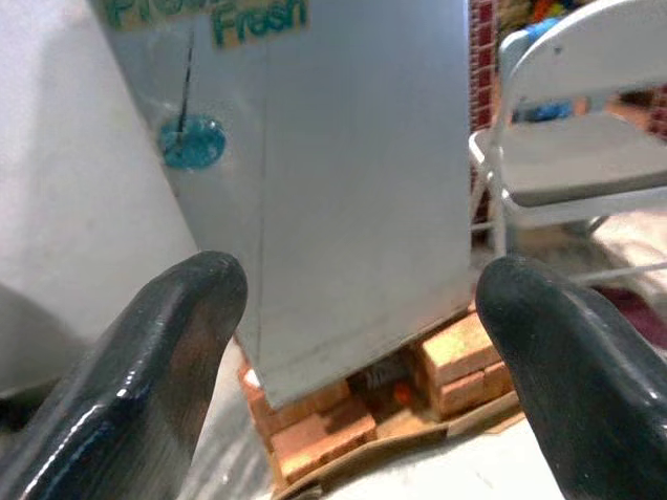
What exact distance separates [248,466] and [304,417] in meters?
0.159

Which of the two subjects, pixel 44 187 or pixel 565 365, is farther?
pixel 44 187

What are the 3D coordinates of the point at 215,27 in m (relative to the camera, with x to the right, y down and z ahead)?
(-0.120, -0.227, 0.434)

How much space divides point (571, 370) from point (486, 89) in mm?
1153

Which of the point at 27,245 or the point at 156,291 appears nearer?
the point at 156,291

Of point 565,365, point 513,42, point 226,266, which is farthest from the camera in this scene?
point 513,42

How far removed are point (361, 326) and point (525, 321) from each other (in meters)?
0.679

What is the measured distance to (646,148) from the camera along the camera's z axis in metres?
0.892

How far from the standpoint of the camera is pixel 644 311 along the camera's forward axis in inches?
40.29

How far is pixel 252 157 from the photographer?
1.702 feet

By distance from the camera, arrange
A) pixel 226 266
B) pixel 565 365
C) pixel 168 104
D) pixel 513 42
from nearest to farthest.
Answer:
pixel 565 365 → pixel 226 266 → pixel 168 104 → pixel 513 42

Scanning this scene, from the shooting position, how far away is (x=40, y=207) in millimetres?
893

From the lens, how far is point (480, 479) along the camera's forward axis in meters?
0.794

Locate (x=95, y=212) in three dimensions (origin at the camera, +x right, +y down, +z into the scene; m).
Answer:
(-0.521, -0.083, 0.936)

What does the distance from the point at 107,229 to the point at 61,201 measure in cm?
10.5

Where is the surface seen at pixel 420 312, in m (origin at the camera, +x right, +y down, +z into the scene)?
(0.164, 0.119, 0.805)

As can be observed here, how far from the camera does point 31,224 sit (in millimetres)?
902

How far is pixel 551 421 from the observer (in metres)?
0.075

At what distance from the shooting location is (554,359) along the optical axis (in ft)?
0.239

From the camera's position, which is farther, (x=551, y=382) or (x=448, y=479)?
(x=448, y=479)

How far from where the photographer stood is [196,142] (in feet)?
1.586

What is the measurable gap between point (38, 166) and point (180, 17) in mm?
631

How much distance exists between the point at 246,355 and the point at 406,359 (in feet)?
1.377
